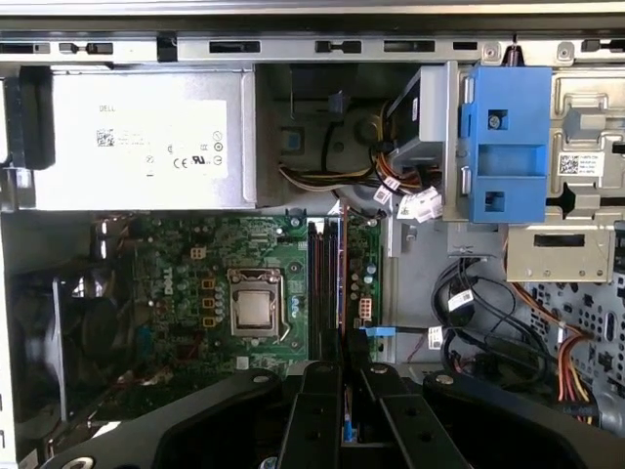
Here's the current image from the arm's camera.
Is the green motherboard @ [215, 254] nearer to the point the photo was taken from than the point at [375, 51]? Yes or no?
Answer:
no
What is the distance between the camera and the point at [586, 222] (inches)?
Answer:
8.5 inches
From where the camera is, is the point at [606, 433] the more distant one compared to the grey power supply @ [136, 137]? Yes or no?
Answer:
no
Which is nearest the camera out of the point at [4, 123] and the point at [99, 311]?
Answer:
the point at [4, 123]
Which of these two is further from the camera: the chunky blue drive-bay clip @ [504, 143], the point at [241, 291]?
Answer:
the point at [241, 291]
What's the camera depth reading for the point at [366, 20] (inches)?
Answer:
7.7 inches
